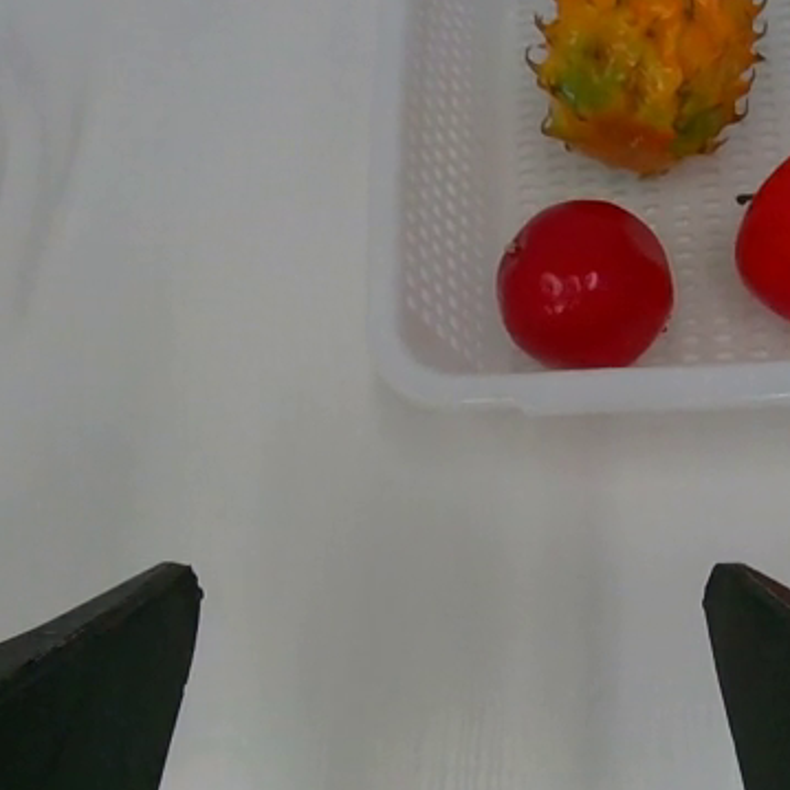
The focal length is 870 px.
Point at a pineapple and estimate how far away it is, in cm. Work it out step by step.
Location: (652, 42)
Endpoints: (544, 51), (755, 51)
Span in the image = 755 - 544 = 211 px
Real span: about 9.4 cm
Distance = focal length * real span / span in the image = 870 * 9.4 / 211 = 38.8 cm
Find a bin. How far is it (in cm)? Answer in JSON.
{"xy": [738, 377], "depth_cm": 30.4}
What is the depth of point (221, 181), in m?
0.507
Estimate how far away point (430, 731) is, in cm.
38.7
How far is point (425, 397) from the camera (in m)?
0.327
